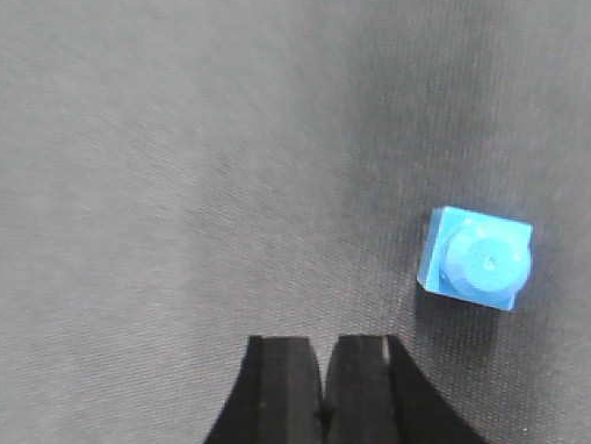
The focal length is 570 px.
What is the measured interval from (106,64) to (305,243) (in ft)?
0.38

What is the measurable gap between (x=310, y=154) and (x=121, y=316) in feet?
0.34

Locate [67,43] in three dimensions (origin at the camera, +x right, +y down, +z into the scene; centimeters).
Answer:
(-9.7, -7.6, 25.3)

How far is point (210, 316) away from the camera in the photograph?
239 millimetres

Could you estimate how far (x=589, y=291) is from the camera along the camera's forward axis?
22.5cm

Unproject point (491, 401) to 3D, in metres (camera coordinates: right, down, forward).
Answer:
(0.079, 0.072, 0.230)

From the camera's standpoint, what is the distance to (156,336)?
0.793ft

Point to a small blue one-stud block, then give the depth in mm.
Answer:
(476, 258), 196 mm

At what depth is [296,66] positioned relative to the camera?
0.24m

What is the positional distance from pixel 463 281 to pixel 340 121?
8.3cm

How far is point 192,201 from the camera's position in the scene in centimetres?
24.3

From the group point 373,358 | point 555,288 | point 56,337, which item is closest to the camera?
point 373,358

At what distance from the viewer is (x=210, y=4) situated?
9.68 inches

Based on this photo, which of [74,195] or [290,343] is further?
[74,195]

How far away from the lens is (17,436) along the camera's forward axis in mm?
247

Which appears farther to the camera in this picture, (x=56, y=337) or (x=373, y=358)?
(x=56, y=337)

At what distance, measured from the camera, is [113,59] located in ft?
0.82

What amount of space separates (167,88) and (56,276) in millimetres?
92
